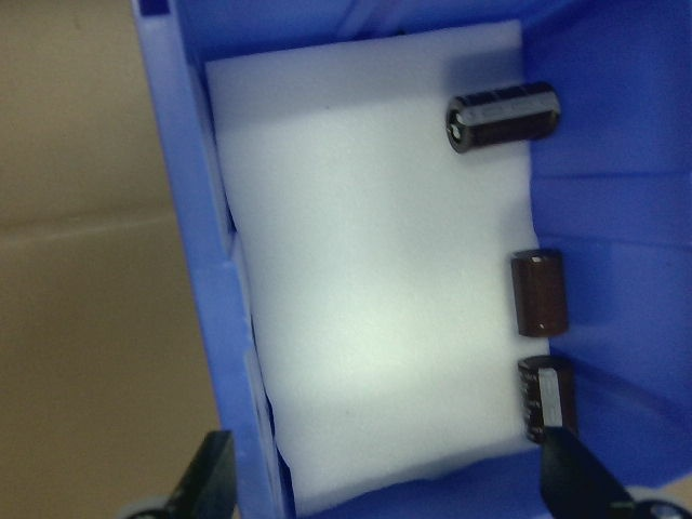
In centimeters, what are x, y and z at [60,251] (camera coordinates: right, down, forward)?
(-16.2, -0.4, 27.8)

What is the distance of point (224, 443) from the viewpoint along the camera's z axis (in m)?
0.136

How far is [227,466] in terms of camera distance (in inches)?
5.44

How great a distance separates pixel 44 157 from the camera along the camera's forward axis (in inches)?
10.60

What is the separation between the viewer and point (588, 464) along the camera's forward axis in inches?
4.71

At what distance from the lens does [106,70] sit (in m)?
0.270

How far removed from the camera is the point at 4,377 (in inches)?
11.10

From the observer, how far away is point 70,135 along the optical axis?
0.271 meters

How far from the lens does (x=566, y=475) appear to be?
0.415 ft

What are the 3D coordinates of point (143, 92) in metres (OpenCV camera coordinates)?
(-0.114, -0.092, 0.275)

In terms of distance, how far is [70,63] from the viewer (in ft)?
0.873
